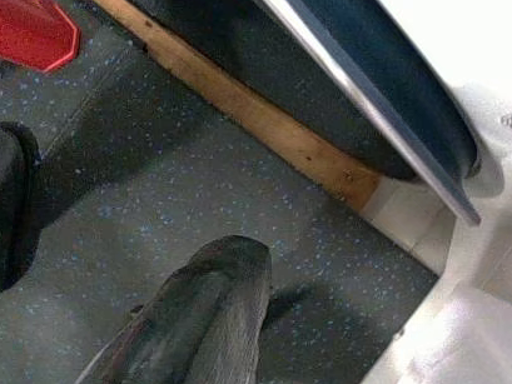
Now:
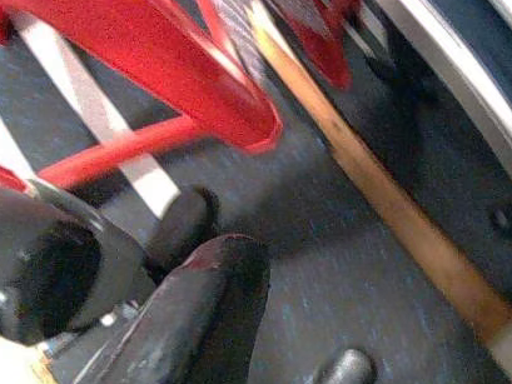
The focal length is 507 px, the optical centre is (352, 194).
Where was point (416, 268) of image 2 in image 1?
[270, 154]
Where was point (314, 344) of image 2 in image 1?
[185, 257]
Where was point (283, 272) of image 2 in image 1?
[131, 193]
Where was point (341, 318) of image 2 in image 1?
[206, 224]
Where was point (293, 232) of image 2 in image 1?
[129, 148]
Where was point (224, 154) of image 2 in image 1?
[23, 80]
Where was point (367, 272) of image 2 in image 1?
[220, 170]
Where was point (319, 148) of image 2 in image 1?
[133, 51]
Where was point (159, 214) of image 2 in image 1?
out of view
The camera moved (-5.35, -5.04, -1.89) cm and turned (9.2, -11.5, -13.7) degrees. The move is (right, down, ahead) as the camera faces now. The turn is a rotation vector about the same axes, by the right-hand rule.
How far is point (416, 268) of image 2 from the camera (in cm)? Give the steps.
In image 1: (270, 154)
Lens distortion: small
Corrected for the turn = (270, 154) rotated by (-9.2, 11.5, 13.7) degrees = (374, 229)
Shift in x = 374 - 416 = -42 px
Pixels from centre = 374 - 352 = 22 px
Depth = (focal length × move right - pixels from centre × move ahead) / shift = (507 × (-5.35) - 22 × (-1.89)) / (-42) = (-2712.45 - (-41.58)) / (-42) = -2670.87 / (-42) = 63.6 cm
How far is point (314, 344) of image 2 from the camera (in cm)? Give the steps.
In image 1: (185, 257)
Lens distortion: small
Corrected for the turn = (185, 257) rotated by (-9.2, 11.5, 13.7) degrees = (269, 307)
Shift in x = 269 - 314 = -45 px
Pixels from centre = 269 - 352 = -83 px
Depth = (focal length × move right - pixels from centre × move ahead) / shift = (507 × (-5.35) - (-83) × (-1.89)) / (-45) = (-2712.45 - 156.87) / (-45) = -2869.32 / (-45) = 63.8 cm
